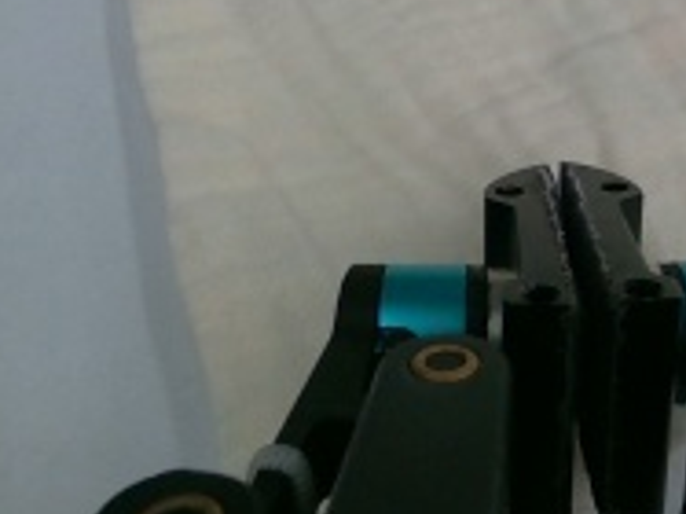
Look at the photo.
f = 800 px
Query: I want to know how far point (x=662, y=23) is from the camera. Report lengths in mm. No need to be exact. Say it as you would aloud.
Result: One hundred twenty millimetres.
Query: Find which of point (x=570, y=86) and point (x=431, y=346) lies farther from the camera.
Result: Point (x=570, y=86).
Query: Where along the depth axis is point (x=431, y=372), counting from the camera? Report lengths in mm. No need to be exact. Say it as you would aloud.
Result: Sixty-nine millimetres.
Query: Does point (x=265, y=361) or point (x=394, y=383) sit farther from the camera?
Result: Point (x=265, y=361).
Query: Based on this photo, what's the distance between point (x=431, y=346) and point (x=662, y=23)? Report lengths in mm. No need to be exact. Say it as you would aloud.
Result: Seventy-nine millimetres.
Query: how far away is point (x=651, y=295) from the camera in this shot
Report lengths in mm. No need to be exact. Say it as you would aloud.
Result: Seventy-four millimetres.
